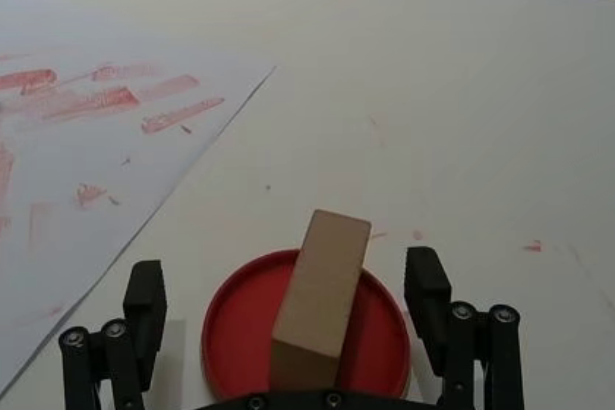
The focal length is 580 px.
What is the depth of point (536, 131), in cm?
26.6
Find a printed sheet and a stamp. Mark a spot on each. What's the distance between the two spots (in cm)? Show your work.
Printed sheet: pixel (94, 211), depth: about 22.2 cm
Stamp: pixel (321, 292), depth: about 14.5 cm
Difference in the image plane: about 8.2 cm
Depth difference = 22.2 - 14.5 = 7.7 cm
Distance = sqrt(difference in the image plane^2 + depth difference^2) = sqrt(8.2^2 + 7.7^2) = 11.2 cm
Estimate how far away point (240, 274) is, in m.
0.187
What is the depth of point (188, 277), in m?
0.201
